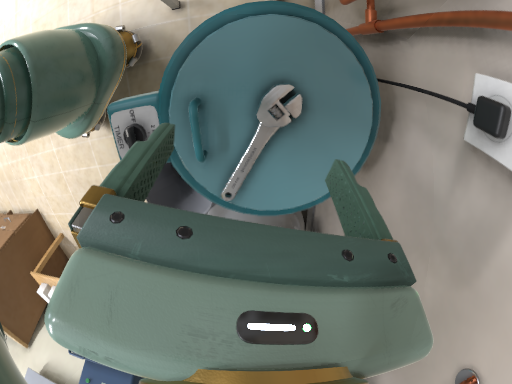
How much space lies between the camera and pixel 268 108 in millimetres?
289

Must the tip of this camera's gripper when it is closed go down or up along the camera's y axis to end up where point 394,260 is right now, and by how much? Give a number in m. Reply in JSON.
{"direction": "down", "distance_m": 0.051}

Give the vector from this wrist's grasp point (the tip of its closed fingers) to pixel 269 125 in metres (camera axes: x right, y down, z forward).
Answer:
(0.019, -0.065, 0.152)

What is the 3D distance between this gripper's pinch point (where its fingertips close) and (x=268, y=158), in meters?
0.20

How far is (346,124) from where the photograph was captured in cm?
31.7

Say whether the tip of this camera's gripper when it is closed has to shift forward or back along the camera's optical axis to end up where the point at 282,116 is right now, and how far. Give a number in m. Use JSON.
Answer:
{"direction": "forward", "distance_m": 0.145}

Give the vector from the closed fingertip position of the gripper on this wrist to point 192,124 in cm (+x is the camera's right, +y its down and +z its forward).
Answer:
(-8.1, -6.1, 12.5)

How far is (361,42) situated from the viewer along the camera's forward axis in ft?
1.48

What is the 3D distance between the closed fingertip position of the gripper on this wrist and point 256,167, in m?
0.20

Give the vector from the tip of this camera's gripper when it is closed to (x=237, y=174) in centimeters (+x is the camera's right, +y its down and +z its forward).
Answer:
(-2.8, 0.0, 19.6)

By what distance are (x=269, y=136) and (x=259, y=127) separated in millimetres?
20

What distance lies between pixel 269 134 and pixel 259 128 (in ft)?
0.06

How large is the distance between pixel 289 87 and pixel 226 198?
0.656 ft

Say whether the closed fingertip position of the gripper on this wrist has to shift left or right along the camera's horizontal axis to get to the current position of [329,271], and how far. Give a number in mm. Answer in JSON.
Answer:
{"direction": "right", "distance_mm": 22}

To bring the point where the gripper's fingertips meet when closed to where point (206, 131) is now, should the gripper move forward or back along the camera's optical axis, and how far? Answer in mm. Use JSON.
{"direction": "forward", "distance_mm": 166}

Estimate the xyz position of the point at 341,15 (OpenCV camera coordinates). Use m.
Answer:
(0.261, -0.539, 0.510)

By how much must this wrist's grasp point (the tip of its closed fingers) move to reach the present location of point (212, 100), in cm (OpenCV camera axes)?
(-6.0, -10.1, 14.3)

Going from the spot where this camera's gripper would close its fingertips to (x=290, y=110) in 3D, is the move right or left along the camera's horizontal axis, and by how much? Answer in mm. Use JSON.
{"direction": "right", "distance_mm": 47}

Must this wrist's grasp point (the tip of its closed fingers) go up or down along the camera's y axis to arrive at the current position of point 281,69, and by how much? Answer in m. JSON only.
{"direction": "up", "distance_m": 0.139}

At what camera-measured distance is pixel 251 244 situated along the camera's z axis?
0.06 m
